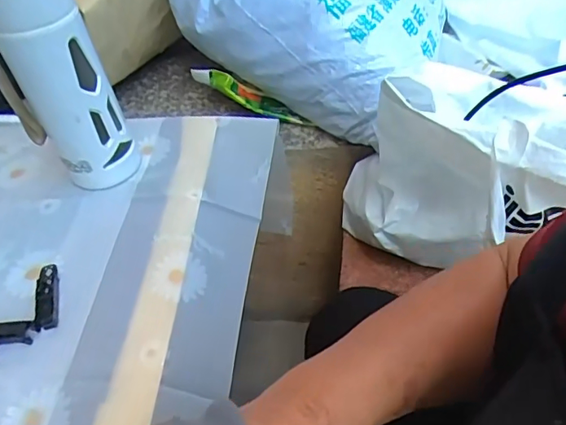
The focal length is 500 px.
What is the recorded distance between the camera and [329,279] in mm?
894

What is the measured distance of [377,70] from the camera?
59.3 cm

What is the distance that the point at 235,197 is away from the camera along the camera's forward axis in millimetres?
514

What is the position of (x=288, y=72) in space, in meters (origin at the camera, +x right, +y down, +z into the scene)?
(0.008, -0.179, 0.639)

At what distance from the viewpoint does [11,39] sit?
41.2 centimetres

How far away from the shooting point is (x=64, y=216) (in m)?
0.501

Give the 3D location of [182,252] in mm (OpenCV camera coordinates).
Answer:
(-87, 35, 456)

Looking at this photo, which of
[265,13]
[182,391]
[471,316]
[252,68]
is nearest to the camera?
[471,316]

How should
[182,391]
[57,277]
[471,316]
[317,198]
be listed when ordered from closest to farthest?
1. [471,316]
2. [182,391]
3. [57,277]
4. [317,198]

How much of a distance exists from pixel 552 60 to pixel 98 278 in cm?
63.3

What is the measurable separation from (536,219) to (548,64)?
0.338m

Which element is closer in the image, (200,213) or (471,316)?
(471,316)

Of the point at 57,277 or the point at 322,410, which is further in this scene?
the point at 57,277

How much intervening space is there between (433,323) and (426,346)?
1.7cm

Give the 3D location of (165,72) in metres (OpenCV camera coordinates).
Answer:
(-0.198, -0.241, 0.873)

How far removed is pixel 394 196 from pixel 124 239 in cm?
28.4

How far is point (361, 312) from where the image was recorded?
516 millimetres

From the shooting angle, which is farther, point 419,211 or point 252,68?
point 252,68

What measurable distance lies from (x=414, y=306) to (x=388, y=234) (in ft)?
0.728

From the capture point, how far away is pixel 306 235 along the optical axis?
0.814 metres

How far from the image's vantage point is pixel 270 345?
99.1 centimetres

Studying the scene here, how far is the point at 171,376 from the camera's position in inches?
15.32

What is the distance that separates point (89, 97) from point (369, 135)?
1.045ft
